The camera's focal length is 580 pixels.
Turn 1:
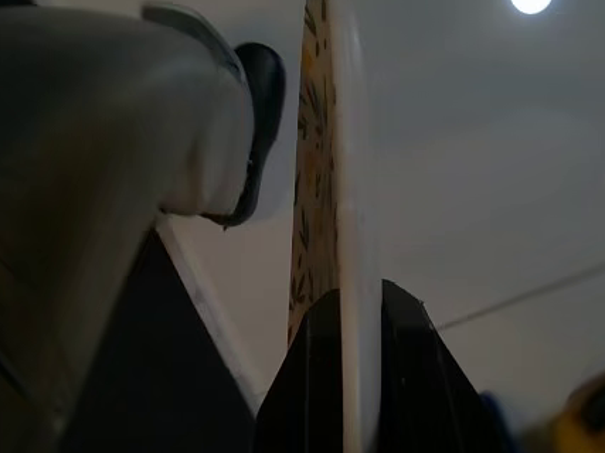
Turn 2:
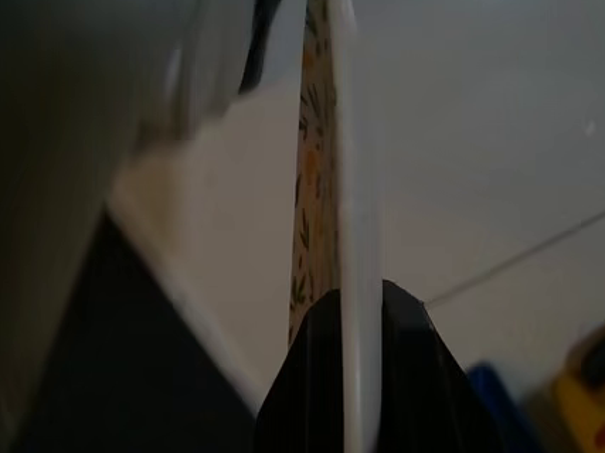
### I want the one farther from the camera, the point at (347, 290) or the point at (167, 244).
The point at (167, 244)

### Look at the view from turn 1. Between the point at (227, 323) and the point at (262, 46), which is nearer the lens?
The point at (262, 46)

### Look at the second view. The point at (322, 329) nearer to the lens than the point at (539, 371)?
Yes

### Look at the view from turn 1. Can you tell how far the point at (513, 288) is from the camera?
~64.4 cm

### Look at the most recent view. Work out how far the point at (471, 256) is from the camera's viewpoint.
~65.4 cm

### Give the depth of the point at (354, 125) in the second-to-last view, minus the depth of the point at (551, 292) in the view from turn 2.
-57.7 cm

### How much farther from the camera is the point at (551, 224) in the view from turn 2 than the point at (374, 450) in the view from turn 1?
57.2 cm

